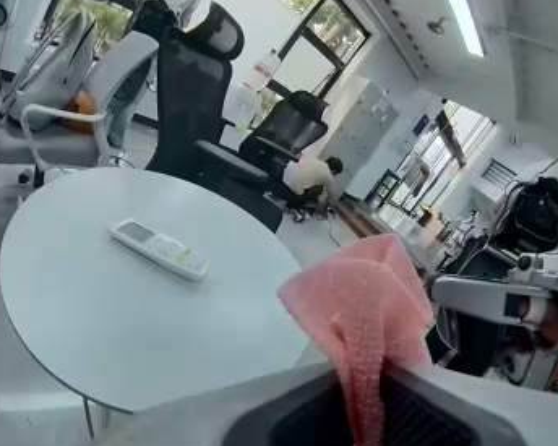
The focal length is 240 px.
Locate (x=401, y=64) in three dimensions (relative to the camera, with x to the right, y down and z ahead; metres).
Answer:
(1.695, -2.530, 3.139)

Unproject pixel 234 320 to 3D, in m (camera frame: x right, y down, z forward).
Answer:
(-0.064, 0.129, 0.330)

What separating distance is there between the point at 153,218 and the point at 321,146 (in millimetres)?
3104

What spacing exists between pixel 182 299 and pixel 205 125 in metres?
0.943

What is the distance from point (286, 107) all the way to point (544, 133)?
3.216 m

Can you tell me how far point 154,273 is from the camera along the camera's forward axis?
1.107 ft

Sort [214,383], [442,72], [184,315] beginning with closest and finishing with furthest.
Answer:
[214,383]
[184,315]
[442,72]

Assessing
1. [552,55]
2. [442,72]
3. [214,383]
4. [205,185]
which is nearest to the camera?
[214,383]

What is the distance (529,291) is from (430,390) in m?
0.149

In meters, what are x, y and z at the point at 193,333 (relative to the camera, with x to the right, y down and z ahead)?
(-0.107, 0.127, 0.288)

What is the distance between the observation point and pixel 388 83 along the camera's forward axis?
3275 mm

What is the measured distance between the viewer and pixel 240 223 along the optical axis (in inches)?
22.32

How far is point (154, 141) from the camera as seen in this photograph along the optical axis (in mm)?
2482

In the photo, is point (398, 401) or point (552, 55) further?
point (552, 55)

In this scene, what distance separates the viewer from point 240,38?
990mm

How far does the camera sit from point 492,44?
5.180ft

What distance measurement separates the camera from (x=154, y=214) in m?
0.440

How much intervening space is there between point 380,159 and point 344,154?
0.931m

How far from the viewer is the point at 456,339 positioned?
7.05 inches

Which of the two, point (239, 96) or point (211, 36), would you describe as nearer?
point (211, 36)

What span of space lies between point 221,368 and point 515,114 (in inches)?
153.06

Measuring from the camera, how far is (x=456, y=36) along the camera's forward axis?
1964 mm

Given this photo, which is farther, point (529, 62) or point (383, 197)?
point (383, 197)
